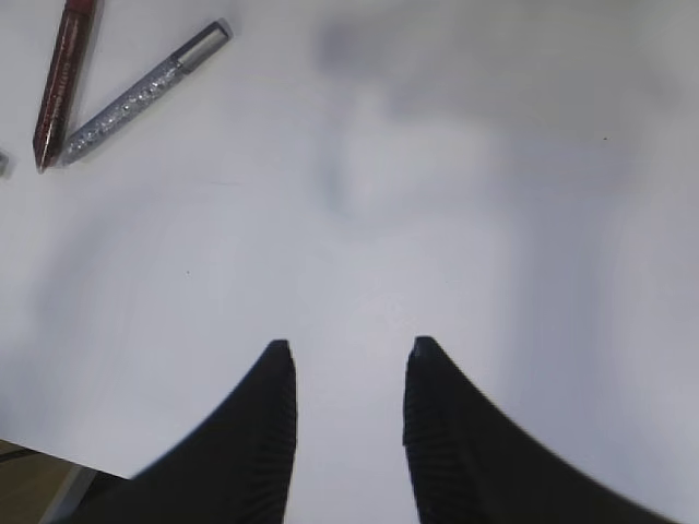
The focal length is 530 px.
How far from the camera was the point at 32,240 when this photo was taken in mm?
348

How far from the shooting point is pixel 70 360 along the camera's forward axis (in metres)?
0.36

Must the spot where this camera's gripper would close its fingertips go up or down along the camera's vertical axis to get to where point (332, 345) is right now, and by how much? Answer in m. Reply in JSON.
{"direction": "down", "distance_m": 0.037}

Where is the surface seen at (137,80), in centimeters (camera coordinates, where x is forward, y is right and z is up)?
(32.2, -12.8, 9.7)

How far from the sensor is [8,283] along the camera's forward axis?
0.35 meters

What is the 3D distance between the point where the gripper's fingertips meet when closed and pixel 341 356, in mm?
209

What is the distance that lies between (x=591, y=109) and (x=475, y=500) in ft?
0.88

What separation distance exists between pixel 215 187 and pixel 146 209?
0.155 ft

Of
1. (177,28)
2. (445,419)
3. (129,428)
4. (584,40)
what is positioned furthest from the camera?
(129,428)

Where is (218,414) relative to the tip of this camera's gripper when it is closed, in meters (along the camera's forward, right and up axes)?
(-0.035, -0.020, -0.002)

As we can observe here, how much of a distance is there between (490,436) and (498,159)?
0.778 feet

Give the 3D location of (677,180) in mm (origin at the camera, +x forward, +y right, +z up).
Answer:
(284, 171, 32)

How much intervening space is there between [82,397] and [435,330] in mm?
238

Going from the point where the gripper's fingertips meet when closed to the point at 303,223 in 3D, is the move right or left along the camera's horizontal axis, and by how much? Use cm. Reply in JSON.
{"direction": "left", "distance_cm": 2.8}

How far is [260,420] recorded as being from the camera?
0.272ft

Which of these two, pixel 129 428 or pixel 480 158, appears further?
pixel 129 428

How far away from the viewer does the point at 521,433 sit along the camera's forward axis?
8.1cm

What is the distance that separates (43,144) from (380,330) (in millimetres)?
229

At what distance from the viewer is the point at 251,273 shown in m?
0.33

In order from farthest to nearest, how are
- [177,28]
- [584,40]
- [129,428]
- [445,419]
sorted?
[129,428] → [177,28] → [584,40] → [445,419]

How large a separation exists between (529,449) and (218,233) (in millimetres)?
275

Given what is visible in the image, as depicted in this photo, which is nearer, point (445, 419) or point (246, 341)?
point (445, 419)

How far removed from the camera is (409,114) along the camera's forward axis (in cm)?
30.0

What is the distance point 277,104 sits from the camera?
31.1cm

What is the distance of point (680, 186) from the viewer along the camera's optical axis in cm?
28.4

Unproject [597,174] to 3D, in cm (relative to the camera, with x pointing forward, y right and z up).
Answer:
(28.9, 13.2, 3.7)

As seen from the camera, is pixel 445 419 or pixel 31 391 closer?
pixel 445 419
